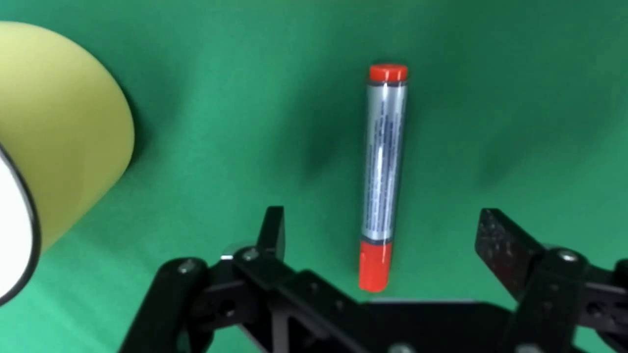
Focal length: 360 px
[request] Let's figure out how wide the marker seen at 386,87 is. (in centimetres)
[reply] 1.7 centimeters wide.
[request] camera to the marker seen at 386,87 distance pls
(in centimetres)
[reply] Maybe 16.5 centimeters.
